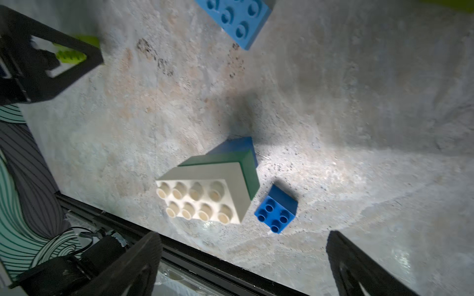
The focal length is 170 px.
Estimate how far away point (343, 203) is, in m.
0.153
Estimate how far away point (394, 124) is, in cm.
12.0
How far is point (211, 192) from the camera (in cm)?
10.0
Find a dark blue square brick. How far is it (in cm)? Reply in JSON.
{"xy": [275, 213], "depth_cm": 16.4}
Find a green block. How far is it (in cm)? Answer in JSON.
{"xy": [252, 179], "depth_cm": 12.7}
